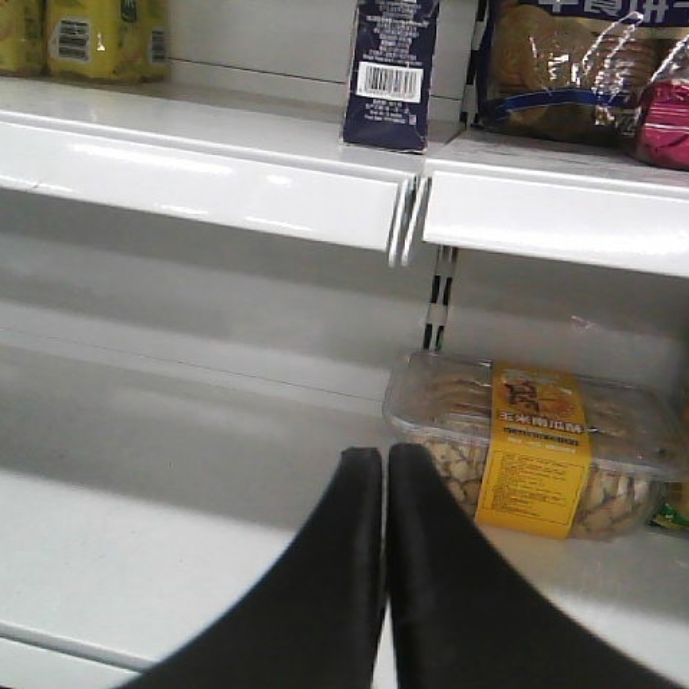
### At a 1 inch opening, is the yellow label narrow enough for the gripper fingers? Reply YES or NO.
NO

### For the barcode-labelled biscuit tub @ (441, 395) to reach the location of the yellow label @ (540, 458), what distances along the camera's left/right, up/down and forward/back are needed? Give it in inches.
right: 2.6, down: 1.5, back: 2.6

